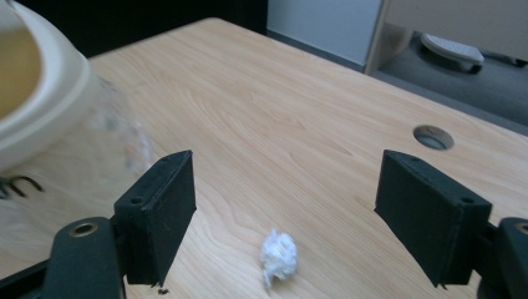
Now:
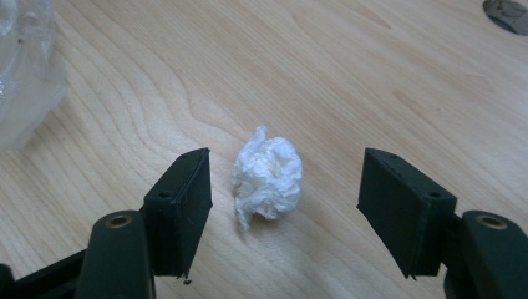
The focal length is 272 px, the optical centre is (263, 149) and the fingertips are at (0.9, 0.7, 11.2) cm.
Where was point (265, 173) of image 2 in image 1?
[277, 254]
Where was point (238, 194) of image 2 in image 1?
[264, 268]
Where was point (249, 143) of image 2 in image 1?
[268, 238]
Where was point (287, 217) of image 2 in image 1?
[293, 280]
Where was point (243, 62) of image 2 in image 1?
[262, 188]
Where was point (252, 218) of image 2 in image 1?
[273, 280]
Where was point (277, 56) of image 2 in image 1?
[281, 182]
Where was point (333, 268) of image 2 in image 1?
out of view
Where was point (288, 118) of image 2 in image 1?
[290, 220]
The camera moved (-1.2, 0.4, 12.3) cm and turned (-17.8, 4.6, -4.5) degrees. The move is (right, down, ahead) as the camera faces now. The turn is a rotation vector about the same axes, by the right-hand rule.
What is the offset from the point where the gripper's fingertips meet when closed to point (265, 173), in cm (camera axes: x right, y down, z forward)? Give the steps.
Match in image 1: (277, 254)
Lens distortion: small
With the camera's turn undone = (277, 254) rotated by (17.8, -4.6, 4.5) degrees = (250, 165)
Parallax in x = 250 − 265 = -15 px
Pixels from centre = 250 − 263 = -13 px
Depth = (focal length × move right − pixels from centre × move ahead) / parallax = (272 × (-1.2) − (-13) × 12.3) / (-15) = (-326.4 − (-159.9)) / (-15) = -166.5 / (-15) = 11.1 cm
Right of the camera = (x − centre x) × depth / focal length = (265 − 263) × 11.1 / 272 = 0.1 cm
Down from the camera = (y − centre y) × depth / focal length = (173 − 149) × 11.1 / 272 = 1.0 cm
From the fingertips = (right, down, depth) − fingertips = (0.1, 1.0, 11.1) − (0.9, 0.7, 11.2) = (-0.8, 0.3, -0.1) cm
If I closed now, would that point be between the fingertips? yes
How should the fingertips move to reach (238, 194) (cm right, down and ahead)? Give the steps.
Match in image 1: (264, 268)
Lens distortion: small, but there's too little parallax to triangulate reliably
Depth by eye ≈ 12.3 cm
Right of the camera = (x − centre x) × depth / focal length = (238 − 263) × 12.3 / 272 = -1.1 cm
Down from the camera = (y − centre y) × depth / focal length = (194 − 149) × 12.3 / 272 = 2.0 cm
From the fingertips = (right, down, depth) − fingertips = (-1.1, 2.0, 12.3) − (0.9, 0.7, 11.2) = (-2.0, 1.3, 1.1) cm
If I closed now, would that point be between the fingertips? maybe
